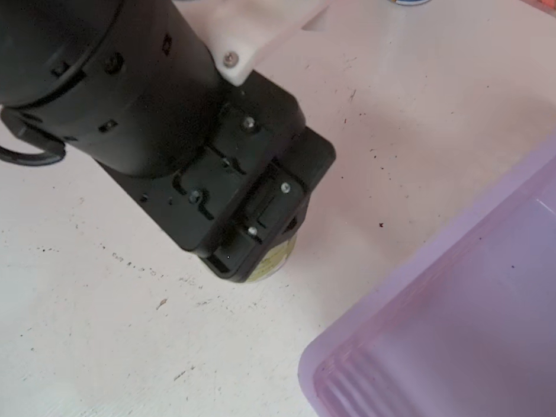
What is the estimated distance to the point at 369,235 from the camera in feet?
1.11

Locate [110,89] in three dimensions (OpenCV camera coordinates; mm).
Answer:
(-47, -31, 111)

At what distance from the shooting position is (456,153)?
14.51 inches

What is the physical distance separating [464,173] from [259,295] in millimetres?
207

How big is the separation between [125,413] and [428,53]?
42.0 centimetres

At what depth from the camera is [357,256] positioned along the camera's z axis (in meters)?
0.33

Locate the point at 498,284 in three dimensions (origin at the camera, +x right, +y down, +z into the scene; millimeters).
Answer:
(170, 55, 313)

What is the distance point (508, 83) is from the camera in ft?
1.31

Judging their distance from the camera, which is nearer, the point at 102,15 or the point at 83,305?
the point at 102,15

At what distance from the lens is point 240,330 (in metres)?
0.31

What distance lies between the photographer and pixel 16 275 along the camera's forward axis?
34.5 centimetres

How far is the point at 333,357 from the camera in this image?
9.21 inches

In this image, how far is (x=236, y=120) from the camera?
0.15 metres

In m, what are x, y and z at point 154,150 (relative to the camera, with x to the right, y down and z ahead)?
(-0.043, -0.019, 0.138)

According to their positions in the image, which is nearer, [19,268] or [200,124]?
[200,124]

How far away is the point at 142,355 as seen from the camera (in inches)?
12.11

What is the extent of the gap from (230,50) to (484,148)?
0.30m

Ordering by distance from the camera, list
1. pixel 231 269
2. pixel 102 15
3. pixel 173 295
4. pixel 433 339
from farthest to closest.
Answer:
pixel 173 295
pixel 433 339
pixel 231 269
pixel 102 15

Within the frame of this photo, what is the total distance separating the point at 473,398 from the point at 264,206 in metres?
0.22

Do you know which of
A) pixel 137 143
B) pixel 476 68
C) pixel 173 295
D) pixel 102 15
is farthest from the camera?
pixel 476 68

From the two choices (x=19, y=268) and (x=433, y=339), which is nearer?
(x=433, y=339)

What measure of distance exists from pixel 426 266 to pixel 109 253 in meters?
0.26

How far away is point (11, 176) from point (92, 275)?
14.5 centimetres
